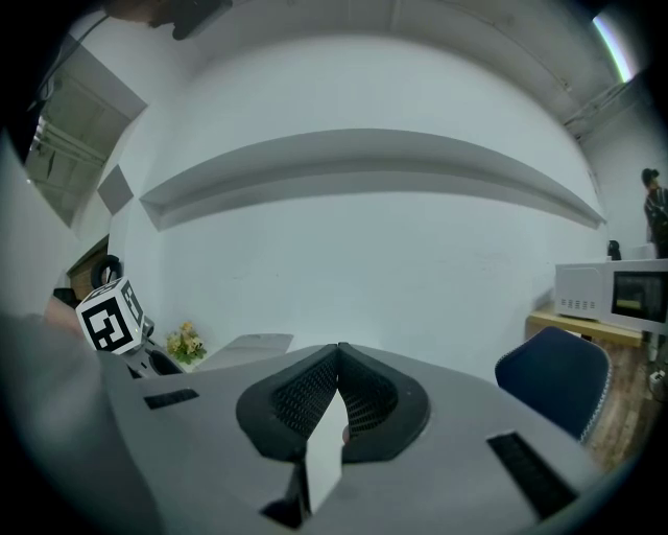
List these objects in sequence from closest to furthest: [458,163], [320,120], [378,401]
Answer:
[378,401], [320,120], [458,163]

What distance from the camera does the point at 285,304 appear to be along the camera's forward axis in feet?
1.78

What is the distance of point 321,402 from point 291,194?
61.3cm

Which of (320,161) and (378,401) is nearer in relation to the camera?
(378,401)

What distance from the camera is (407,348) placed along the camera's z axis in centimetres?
52.0

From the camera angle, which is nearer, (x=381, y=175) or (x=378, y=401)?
(x=378, y=401)

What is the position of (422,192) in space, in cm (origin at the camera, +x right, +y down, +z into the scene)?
(34.0, -29.0, 54.0)

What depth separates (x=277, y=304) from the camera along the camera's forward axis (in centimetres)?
54.2

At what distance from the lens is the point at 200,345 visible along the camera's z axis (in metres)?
0.46

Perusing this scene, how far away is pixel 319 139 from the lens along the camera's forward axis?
432 millimetres

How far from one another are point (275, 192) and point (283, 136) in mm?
211

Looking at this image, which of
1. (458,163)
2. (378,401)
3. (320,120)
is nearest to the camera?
(378,401)

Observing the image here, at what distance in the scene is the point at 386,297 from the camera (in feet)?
1.74

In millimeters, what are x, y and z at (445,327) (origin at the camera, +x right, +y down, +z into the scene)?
(426, 236, 518)

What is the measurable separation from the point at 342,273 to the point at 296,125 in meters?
0.52

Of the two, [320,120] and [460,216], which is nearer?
[320,120]

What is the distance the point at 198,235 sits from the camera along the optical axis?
0.56 m

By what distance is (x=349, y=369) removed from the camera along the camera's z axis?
3.54 inches

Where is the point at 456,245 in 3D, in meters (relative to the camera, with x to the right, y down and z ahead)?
(0.477, -0.086, 0.528)

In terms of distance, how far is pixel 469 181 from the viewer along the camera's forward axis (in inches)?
21.05

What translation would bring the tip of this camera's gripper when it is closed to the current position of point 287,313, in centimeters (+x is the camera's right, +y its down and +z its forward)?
(-16.4, 11.6, 43.3)

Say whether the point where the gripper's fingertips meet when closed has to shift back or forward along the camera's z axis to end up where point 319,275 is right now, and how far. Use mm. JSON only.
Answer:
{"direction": "forward", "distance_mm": 435}

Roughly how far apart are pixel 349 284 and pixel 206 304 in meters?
0.60

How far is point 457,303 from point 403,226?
37.3cm

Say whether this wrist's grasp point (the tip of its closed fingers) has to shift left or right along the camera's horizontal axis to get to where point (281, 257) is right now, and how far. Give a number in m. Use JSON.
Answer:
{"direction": "left", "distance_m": 0.187}

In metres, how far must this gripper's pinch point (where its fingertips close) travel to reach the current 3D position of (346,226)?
0.48

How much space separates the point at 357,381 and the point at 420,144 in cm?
69.5
